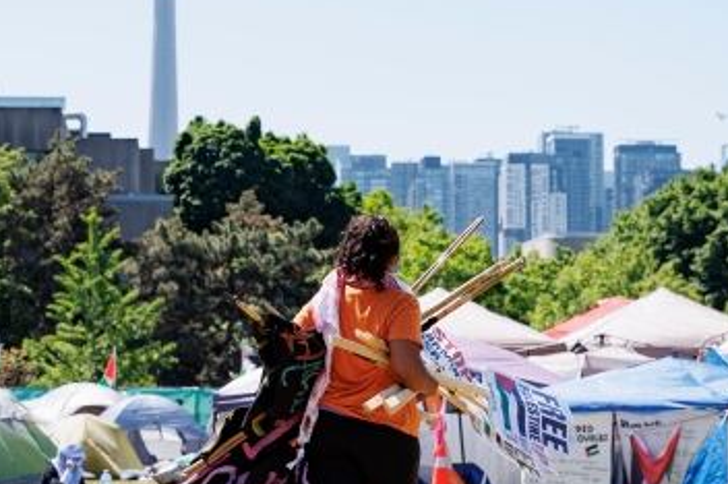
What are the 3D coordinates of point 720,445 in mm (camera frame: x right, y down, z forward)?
(4539, 2591, 30829)

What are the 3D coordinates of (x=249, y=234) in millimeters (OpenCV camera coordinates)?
(-3675, -229, 76399)

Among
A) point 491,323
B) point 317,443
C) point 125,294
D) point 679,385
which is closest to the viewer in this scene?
point 317,443

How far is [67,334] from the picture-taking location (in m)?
66.4

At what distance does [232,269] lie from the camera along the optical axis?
75.0 metres

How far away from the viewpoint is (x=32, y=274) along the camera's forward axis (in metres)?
73.1

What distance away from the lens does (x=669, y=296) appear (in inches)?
1693

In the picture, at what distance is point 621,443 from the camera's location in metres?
30.7

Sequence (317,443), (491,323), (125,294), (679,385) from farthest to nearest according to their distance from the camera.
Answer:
(125,294), (491,323), (679,385), (317,443)

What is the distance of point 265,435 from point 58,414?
107 ft

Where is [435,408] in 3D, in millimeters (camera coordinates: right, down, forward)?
(354, 829, 11975)

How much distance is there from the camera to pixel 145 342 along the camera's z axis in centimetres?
7061

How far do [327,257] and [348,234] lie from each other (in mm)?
65052

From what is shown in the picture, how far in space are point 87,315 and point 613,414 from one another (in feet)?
126

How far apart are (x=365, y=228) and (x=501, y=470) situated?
2005 centimetres

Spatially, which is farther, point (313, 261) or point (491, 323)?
point (313, 261)

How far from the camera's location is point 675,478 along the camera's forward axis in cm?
3086

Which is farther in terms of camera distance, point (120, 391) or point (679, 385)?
point (120, 391)

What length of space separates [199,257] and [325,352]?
63.8 meters

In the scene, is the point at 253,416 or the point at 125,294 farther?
the point at 125,294

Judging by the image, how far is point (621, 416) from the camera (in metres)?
30.7

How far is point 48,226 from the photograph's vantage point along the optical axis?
74.6 metres

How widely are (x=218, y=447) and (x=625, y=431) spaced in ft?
61.3
